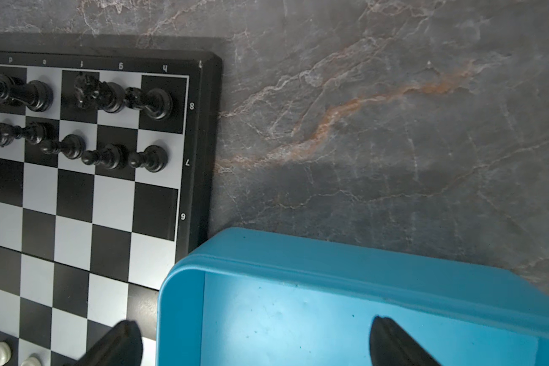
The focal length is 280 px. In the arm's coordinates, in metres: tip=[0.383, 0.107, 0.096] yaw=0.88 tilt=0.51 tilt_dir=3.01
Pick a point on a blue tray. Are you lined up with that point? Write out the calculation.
Blue tray: pixel (340, 265)
Where the gripper would land: (290, 252)
Offset right in the image ≈ 0.029 m
Offset up in the image ≈ 0.007 m (measured parallel to the ground, though from here the point appears below the landing spot)
Image right, in the arm's axes = (cos(yaw), sin(yaw)) = (cos(0.88), sin(0.88)) = (0.637, 0.771)
Image up, in the arm's axes = (-sin(yaw), cos(yaw)) = (-0.771, 0.637)
Move = offset right × image right + offset up × image up = 0.029 × (0.637, 0.771) + 0.007 × (-0.771, 0.637) = (0.013, 0.027) m
Target = tip + move = (0.383, 0.107) + (0.013, 0.027) = (0.396, 0.134) m
Length of the move = √(0.013² + 0.027²) = 0.030 m
Lined up (within 0.02 m)? 0.030 ≥ 0.02, so no
